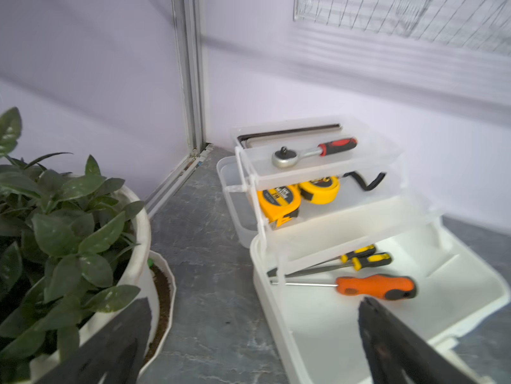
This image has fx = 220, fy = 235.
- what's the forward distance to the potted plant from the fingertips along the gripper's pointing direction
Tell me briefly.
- 22 mm ahead.
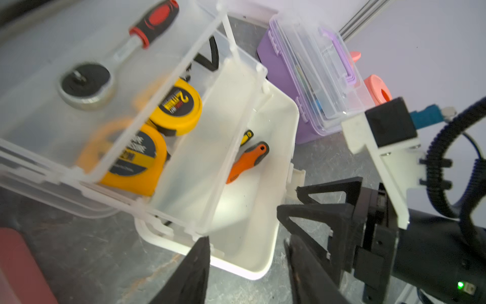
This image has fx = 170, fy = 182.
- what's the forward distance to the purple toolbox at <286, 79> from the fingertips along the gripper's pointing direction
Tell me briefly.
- 320 mm ahead.
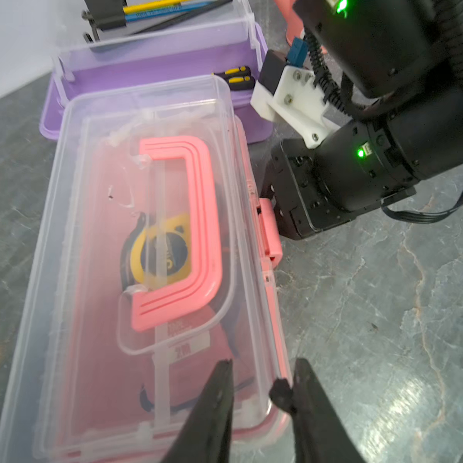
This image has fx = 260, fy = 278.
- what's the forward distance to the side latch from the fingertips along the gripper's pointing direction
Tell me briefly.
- 104 mm ahead.
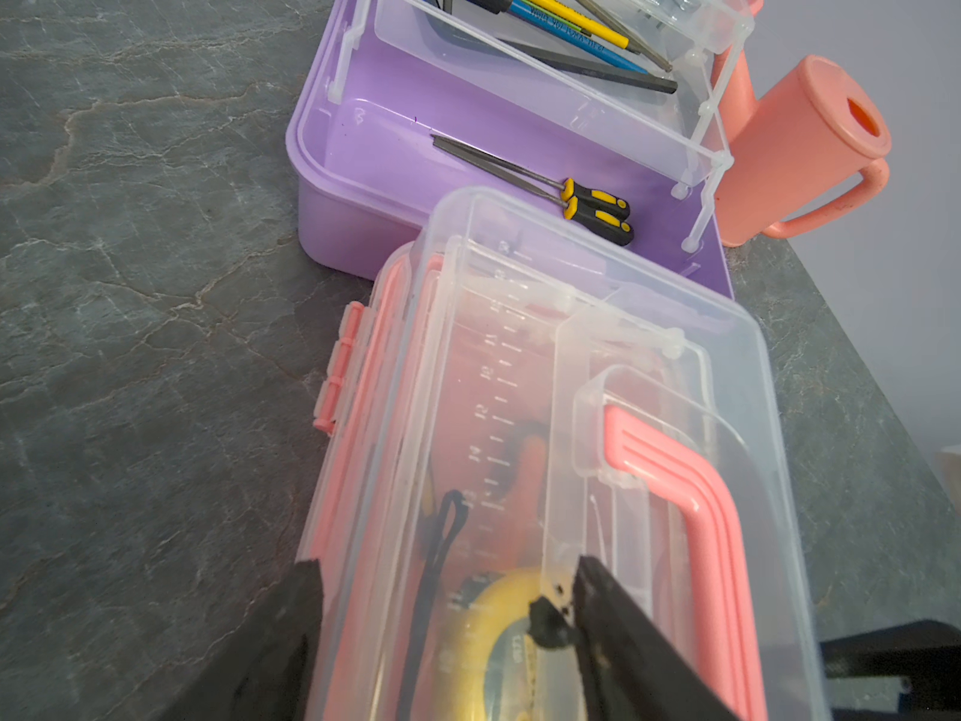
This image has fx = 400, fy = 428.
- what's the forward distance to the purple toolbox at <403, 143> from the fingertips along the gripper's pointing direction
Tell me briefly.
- 268 mm ahead.
